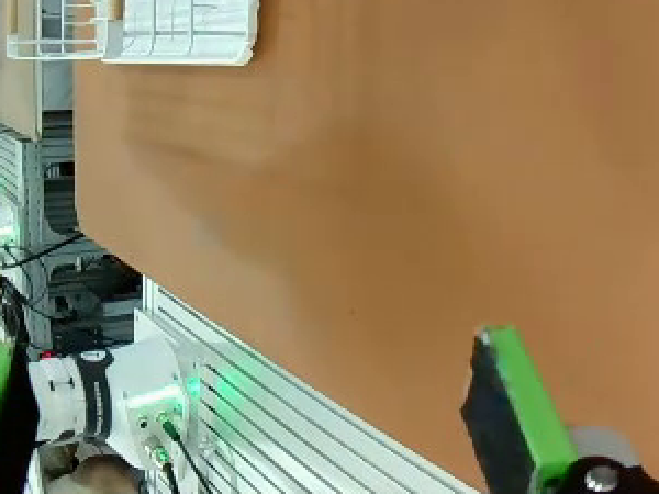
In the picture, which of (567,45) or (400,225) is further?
(400,225)

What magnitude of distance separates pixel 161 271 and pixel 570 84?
61.6 centimetres

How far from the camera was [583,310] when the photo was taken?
43.1cm

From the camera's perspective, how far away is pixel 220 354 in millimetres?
1008

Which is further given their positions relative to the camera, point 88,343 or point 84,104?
point 88,343

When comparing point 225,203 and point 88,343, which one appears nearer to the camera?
point 225,203

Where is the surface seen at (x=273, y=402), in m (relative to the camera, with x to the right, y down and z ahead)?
(-0.063, 0.182, 0.917)

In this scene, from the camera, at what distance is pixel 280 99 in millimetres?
666

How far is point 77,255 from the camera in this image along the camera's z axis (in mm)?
2206

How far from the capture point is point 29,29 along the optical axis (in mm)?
1973

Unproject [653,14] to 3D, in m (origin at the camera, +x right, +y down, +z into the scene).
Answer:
(0.165, -0.113, 0.368)

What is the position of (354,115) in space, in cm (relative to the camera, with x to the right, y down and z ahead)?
(1.9, -9.7, 58.3)

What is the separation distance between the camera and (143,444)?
41.91 inches

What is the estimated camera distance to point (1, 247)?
2.05 metres

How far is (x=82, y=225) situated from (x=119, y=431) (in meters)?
0.32

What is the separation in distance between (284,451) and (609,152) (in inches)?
24.21

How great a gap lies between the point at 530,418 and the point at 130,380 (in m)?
1.01

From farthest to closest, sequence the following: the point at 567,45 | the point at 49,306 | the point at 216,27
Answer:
the point at 49,306 → the point at 216,27 → the point at 567,45

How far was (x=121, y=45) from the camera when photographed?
94.6 cm

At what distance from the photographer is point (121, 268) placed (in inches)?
97.00

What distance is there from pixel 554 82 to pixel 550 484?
0.35 meters

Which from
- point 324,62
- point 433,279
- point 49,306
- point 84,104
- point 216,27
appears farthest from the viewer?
point 49,306

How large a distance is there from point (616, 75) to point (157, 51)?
59.4 cm
